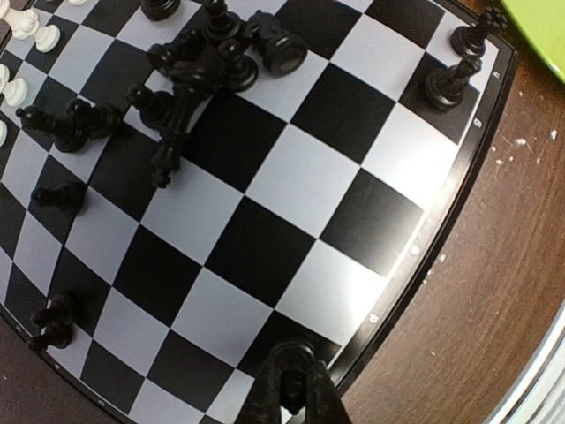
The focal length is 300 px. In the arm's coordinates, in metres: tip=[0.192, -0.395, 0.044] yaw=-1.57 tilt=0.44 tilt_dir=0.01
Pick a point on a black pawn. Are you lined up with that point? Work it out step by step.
Black pawn: at (240, 70)
Going straight down, the gripper lands at: (293, 375)
Error right in the image ≈ -0.020 m
Error up in the image ≈ 0.107 m
Image right, in the arm's axes = (cos(yaw), sin(yaw)) = (cos(-1.57), sin(-1.57)) = (0.001, -1.000)
Image up, in the arm's axes = (-sin(yaw), cos(yaw)) = (1.000, 0.001)
Move = error right × image right + error up × image up = -0.020 × (0.001, -1.000) + 0.107 × (1.000, 0.001) = (0.107, 0.020) m
Goal = tip + move = (0.192, -0.395) + (0.107, 0.020) = (0.299, -0.375) m
Length of the move = √(0.107² + 0.020²) = 0.109 m
Lined up (within 0.02 m)? 0.109 ≥ 0.02, so no
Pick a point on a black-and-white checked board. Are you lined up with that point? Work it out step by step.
Black-and-white checked board: at (301, 215)
Going straight down, the gripper lands at: (293, 375)
Error right in the image ≈ 0.003 m
Error up in the image ≈ 0.055 m
Image right, in the arm's axes = (cos(yaw), sin(yaw)) = (cos(-1.57), sin(-1.57)) = (0.001, -1.000)
Image up, in the arm's axes = (-sin(yaw), cos(yaw)) = (1.000, 0.001)
Move = error right × image right + error up × image up = 0.003 × (0.001, -1.000) + 0.055 × (1.000, 0.001) = (0.055, -0.003) m
Goal = tip + move = (0.192, -0.395) + (0.055, -0.003) = (0.247, -0.398) m
Length of the move = √(0.055² + (-0.003)²) = 0.055 m
Lined up (within 0.02 m)? 0.055 ≥ 0.02, so no
